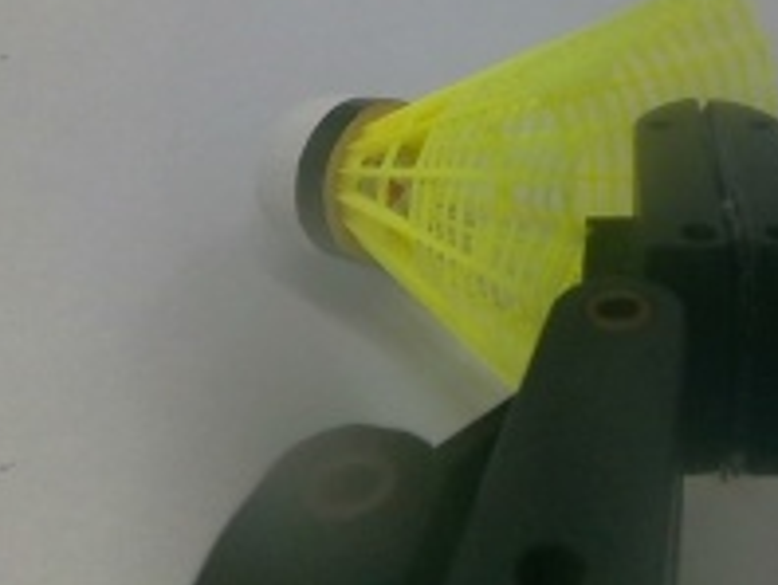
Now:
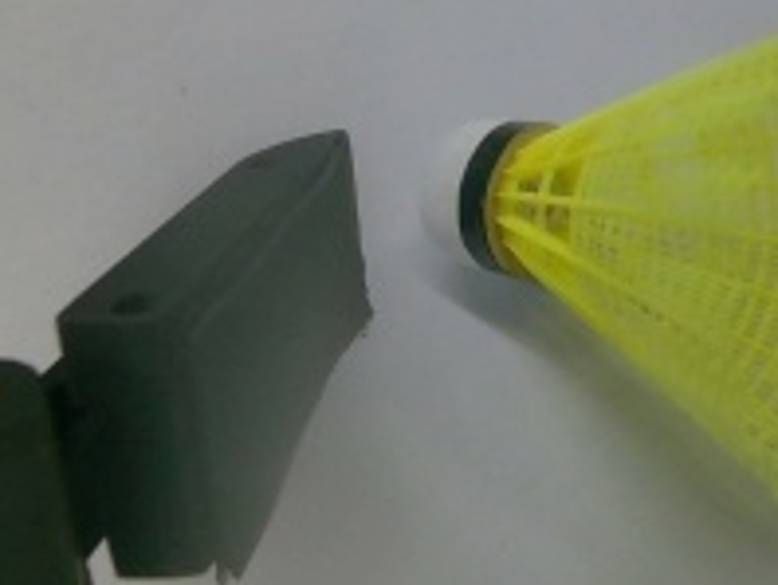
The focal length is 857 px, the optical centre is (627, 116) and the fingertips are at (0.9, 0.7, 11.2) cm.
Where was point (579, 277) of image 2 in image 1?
[416, 253]
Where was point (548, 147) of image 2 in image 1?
[396, 122]
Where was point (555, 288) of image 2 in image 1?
[393, 266]
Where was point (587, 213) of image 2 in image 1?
[427, 184]
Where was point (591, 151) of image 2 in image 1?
[437, 121]
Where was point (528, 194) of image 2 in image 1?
[371, 169]
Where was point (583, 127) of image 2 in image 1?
[433, 101]
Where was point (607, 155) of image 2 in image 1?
[452, 123]
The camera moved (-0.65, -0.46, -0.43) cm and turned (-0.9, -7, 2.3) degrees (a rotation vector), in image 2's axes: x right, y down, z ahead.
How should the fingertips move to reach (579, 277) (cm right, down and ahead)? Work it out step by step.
Same point in image 1: (416, 253)
Lens distortion: small
Without the rotation = (416, 253) rotated by (0.9, 7, -2.3) degrees = (530, 242)
Parallax in x = 530 - 579 = -49 px
Pixels from centre = 530 - 627 = -97 px
Depth = (focal length * move right - pixels from centre * move ahead) / parallax = (857 * (-0.65) - (-97) * (-0.43)) / (-49) = (-557.05 - 41.71) / (-49) = -598.76 / (-49) = 12.2 cm
Right of the camera = (x - centre x) * depth / focal length = (579 - 627) * 12.2 / 857 = -0.7 cm
Down from the camera = (y - centre y) * depth / focal length = (277 - 116) * 12.2 / 857 = 2.3 cm
Offset = (right, down, depth) - fingertips = (-0.7, 2.3, 12.2) - (0.9, 0.7, 11.2) = (-1.6, 1.6, 1.0) cm
Would closing now pinch that exact spot? no
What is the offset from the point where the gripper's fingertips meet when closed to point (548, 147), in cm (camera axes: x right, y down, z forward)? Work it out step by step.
Same point in image 1: (396, 122)
Lens distortion: small
Without the rotation = (396, 122) rotated by (0.9, 7, -2.3) degrees = (505, 116)
Parallax in x = 505 - 548 = -43 px
Pixels from centre = 505 - 627 = -122 px
Depth = (focal length * move right - pixels from centre * move ahead) / parallax = (857 * (-0.65) - (-122) * (-0.43)) / (-43) = (-557.05 - 52.46) / (-43) = -609.51 / (-43) = 14.2 cm
Right of the camera = (x - centre x) * depth / focal length = (548 - 627) * 14.2 / 857 = -1.3 cm
Down from the camera = (y - centre y) * depth / focal length = (147 - 116) * 14.2 / 857 = 0.5 cm
Offset = (right, down, depth) - fingertips = (-1.3, 0.5, 14.2) - (0.9, 0.7, 11.2) = (-2.2, -0.2, 3.0) cm
Would closing now pinch that exact spot? no
